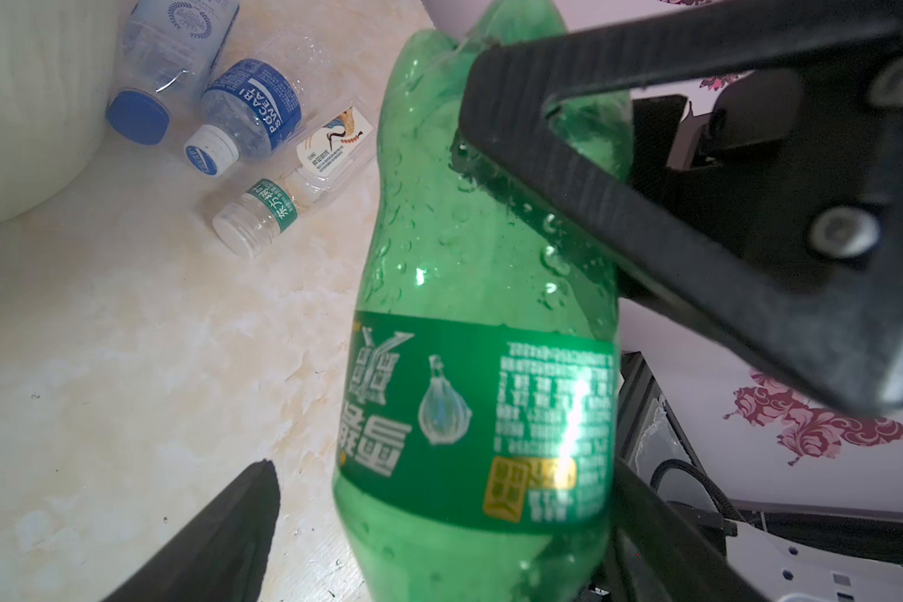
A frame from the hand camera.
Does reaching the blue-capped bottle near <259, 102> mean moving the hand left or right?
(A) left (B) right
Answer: (A) left
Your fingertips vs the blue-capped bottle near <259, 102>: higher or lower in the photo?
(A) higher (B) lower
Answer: (B) lower
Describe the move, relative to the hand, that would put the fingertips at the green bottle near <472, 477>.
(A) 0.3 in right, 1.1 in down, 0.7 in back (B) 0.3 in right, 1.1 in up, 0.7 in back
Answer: (B) 0.3 in right, 1.1 in up, 0.7 in back
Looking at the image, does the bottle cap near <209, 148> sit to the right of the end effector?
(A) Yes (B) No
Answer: (B) No
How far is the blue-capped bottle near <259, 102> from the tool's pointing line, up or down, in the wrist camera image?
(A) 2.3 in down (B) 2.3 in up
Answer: (B) 2.3 in up
